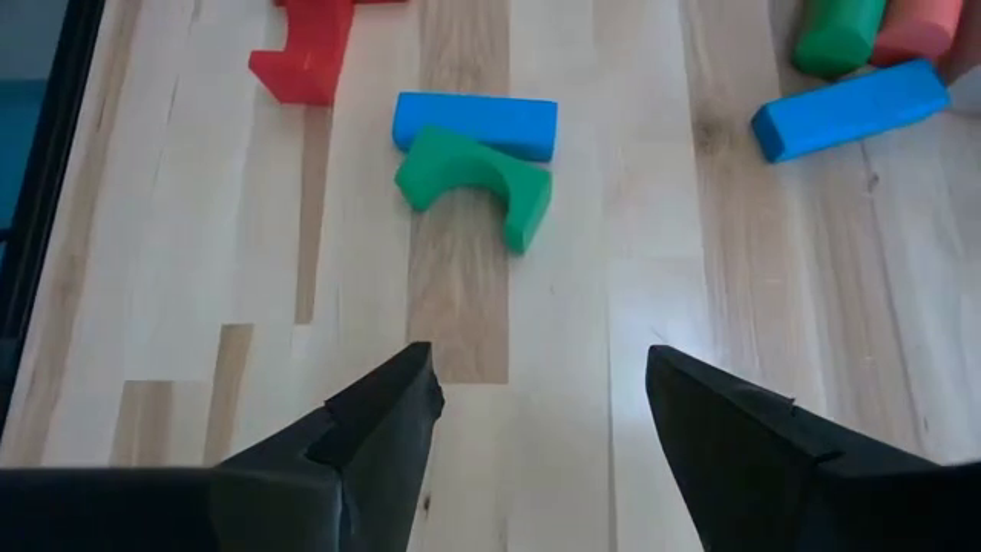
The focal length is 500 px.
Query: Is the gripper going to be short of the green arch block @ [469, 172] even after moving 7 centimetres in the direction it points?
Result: Yes.
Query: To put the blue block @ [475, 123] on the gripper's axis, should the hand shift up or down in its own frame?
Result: Up.
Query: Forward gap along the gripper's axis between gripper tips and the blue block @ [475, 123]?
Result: 14.2 centimetres.
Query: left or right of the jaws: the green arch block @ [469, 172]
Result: Left.
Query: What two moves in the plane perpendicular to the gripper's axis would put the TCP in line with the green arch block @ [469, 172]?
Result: 2.5 centimetres left / 2.1 centimetres up.
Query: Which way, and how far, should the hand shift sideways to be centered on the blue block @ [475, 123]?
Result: 2.3 centimetres left.
